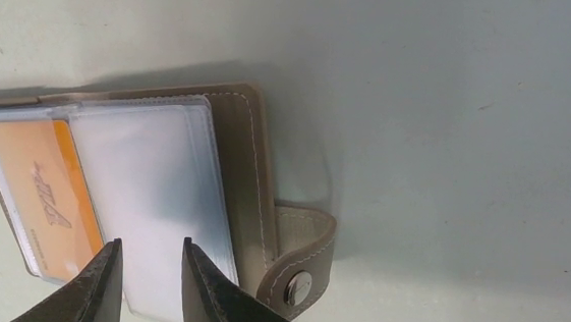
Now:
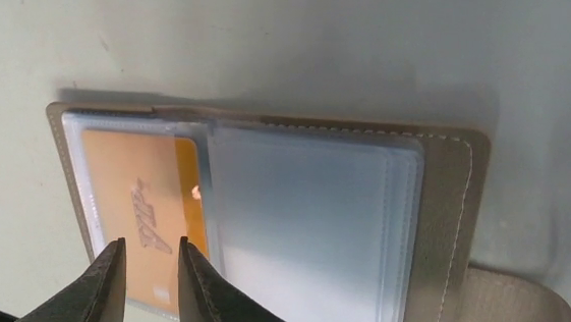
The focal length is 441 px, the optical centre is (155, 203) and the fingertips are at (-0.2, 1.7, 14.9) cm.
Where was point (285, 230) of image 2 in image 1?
[140, 191]
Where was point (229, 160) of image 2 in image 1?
[91, 134]
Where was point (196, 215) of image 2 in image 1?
[81, 188]
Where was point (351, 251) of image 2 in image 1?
[186, 203]
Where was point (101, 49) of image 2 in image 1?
out of view
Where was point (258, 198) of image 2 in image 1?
[116, 164]
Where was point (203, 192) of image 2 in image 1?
[81, 166]
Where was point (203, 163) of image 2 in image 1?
[76, 140]
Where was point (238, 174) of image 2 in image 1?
[100, 146]
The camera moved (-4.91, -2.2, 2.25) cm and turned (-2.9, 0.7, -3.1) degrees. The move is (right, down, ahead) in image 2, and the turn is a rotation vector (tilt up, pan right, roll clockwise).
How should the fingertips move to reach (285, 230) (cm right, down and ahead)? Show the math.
Match in image 1: (140, 191)
Lens distortion: small
Without the rotation = (140, 191) rotated by (2.9, -0.7, 3.1) degrees = (136, 168)
Shift in x = 136 - 285 = -149 px
Pixels from centre = 136 - 155 = -19 px
Depth = (focal length * move right - pixels from centre * move ahead) / shift = (441 * (-4.91) - (-19) * 2.25) / (-149) = (-2165.31 - (-42.75)) / (-149) = -2122.56 / (-149) = 14.2 cm
Right of the camera = (x - centre x) * depth / focal length = (285 - 155) * 14.2 / 441 = 4.2 cm
Down from the camera = (y - centre y) * depth / focal length = (230 - 203) * 14.2 / 441 = 0.9 cm
Offset = (right, down, depth) - fingertips = (4.2, 0.9, 14.2) - (-0.2, 1.7, 14.9) = (4.4, -0.8, -0.7) cm
If I closed now, would that point be between the fingertips? maybe
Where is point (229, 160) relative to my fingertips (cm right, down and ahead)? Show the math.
Match in image 1: (91, 134)
Lens distortion: small
Without the rotation = (91, 134) rotated by (2.9, -0.7, 3.1) degrees = (89, 107)
Shift in x = 89 - 229 = -140 px
Pixels from centre = 89 - 155 = -66 px
Depth = (focal length * move right - pixels from centre * move ahead) / shift = (441 * (-4.91) - (-66) * 2.25) / (-140) = (-2165.31 - (-148.5)) / (-140) = -2016.81 / (-140) = 14.4 cm
Right of the camera = (x - centre x) * depth / focal length = (229 - 155) * 14.4 / 441 = 2.4 cm
Down from the camera = (y - centre y) * depth / focal length = (160 - 203) * 14.4 / 441 = -1.4 cm
Offset = (right, down, depth) - fingertips = (2.4, -1.4, 14.4) - (-0.2, 1.7, 14.9) = (2.6, -3.1, -0.5) cm
If I closed now, would that point be between the fingertips? no
